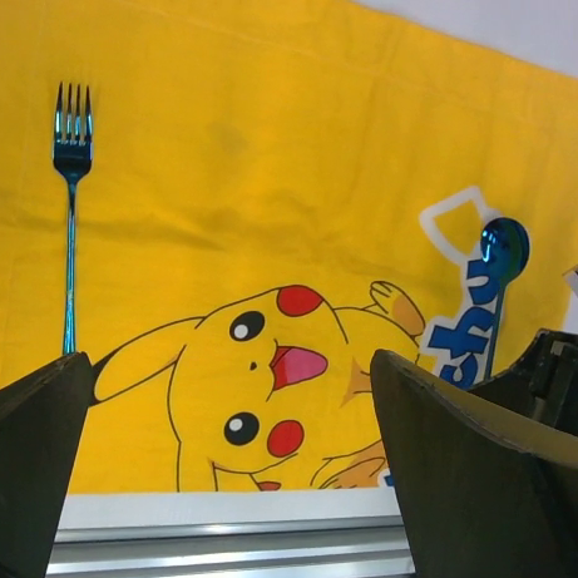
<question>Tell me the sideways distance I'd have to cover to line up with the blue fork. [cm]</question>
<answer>Left: 10.1 centimeters</answer>
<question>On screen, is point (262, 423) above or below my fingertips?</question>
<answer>Below</answer>
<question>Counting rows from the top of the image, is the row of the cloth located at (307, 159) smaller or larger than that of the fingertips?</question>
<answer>Smaller</answer>
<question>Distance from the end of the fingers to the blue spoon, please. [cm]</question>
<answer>39.1 centimeters</answer>
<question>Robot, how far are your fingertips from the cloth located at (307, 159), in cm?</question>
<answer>25.6 centimeters</answer>
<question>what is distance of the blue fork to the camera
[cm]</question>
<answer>31.3 centimeters</answer>
